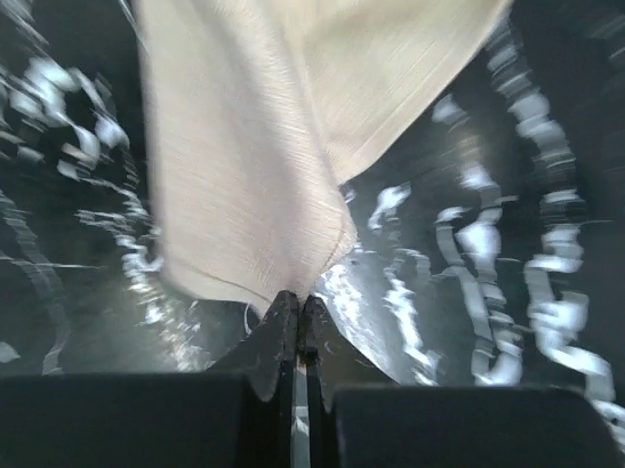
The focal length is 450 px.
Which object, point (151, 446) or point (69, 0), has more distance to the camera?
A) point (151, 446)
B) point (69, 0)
B

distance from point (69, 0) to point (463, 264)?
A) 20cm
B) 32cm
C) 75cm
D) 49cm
A

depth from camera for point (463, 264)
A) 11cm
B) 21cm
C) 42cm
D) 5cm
B

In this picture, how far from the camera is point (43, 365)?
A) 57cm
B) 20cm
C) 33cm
B

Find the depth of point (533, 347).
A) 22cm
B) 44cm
A

